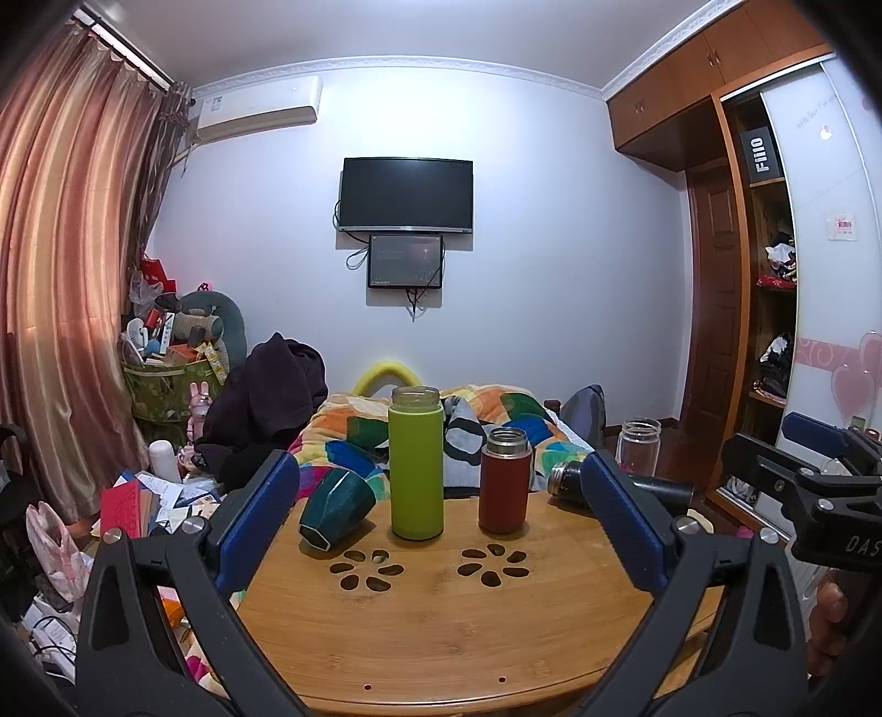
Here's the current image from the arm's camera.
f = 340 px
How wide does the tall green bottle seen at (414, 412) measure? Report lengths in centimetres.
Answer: approx. 5.8 centimetres
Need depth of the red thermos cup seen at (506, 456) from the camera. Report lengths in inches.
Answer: approx. 14.5 inches
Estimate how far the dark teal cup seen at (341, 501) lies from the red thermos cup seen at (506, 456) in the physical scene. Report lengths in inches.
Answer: approx. 7.6 inches
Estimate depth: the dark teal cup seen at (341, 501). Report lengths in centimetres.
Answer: approx. 34.4 centimetres
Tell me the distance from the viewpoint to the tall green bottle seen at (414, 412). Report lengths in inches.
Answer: approx. 13.8 inches
